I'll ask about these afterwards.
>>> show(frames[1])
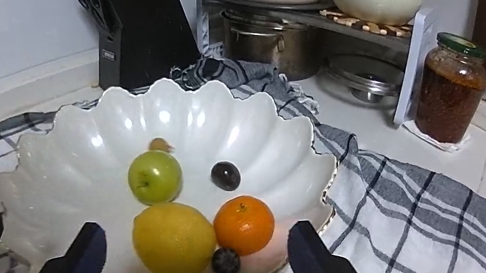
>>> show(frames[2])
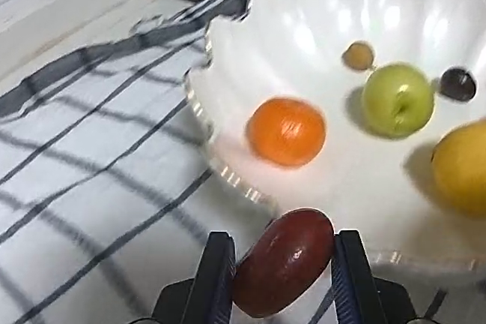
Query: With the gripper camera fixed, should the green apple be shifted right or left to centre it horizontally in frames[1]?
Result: Right.
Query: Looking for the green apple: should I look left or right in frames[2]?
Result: Right.
